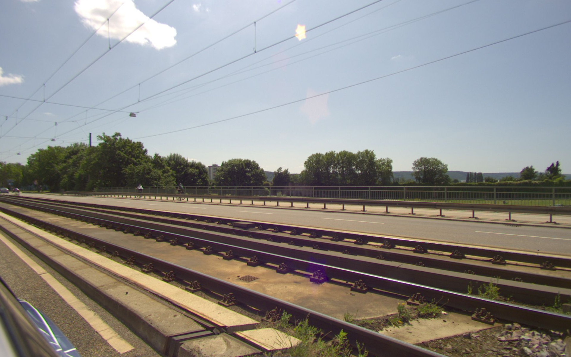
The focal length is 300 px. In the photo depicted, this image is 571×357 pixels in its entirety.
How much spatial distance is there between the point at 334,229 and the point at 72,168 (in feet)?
266

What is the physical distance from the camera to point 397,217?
15.4 meters

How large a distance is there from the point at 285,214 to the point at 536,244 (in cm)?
1252

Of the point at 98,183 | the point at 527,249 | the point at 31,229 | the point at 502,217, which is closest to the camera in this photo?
the point at 527,249

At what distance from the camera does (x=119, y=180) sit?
57.4 m

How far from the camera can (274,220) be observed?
45.9ft

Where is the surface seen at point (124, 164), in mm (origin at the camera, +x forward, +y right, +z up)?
(61751, -32504, 2623)

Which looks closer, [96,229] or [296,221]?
[96,229]

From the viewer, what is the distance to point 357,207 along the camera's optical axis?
1685 centimetres

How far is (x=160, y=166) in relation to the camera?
189ft

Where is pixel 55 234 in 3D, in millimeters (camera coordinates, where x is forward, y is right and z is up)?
(8892, -6759, -1663)

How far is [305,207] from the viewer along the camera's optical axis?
22.8 metres

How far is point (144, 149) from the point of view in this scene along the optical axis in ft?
200

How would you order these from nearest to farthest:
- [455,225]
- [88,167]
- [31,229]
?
1. [31,229]
2. [455,225]
3. [88,167]

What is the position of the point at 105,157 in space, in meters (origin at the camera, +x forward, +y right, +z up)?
(55.11, -32.62, 3.65)

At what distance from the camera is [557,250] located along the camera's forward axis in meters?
7.34

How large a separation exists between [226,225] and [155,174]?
47.4 metres

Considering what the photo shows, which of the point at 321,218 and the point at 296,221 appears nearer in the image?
the point at 296,221

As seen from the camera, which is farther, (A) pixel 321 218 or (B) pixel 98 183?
(B) pixel 98 183

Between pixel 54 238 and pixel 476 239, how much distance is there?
12.2 meters

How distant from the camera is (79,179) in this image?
207 ft

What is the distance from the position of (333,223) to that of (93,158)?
195ft

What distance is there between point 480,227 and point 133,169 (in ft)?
174
